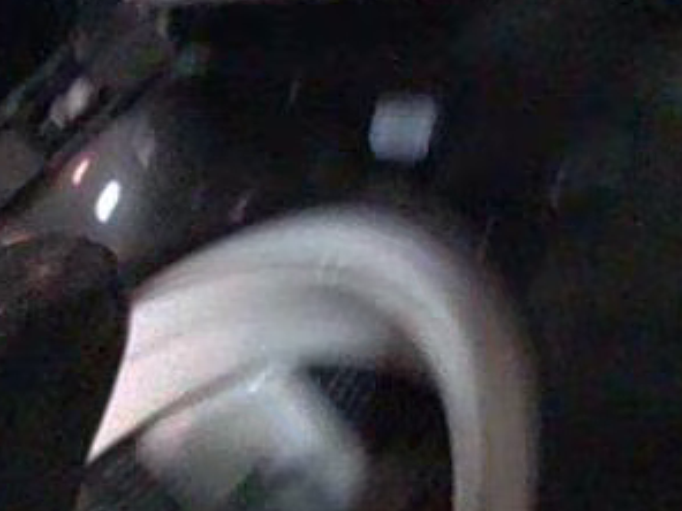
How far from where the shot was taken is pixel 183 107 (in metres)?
0.53

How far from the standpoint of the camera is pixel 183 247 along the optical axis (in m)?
0.55

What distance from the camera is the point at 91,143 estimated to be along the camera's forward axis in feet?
1.67

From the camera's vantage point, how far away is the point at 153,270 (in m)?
0.55

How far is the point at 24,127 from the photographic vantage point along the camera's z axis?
1.584 ft

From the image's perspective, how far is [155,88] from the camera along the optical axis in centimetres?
51.9

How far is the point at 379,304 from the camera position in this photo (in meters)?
0.50

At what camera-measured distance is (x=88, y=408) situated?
0.311ft
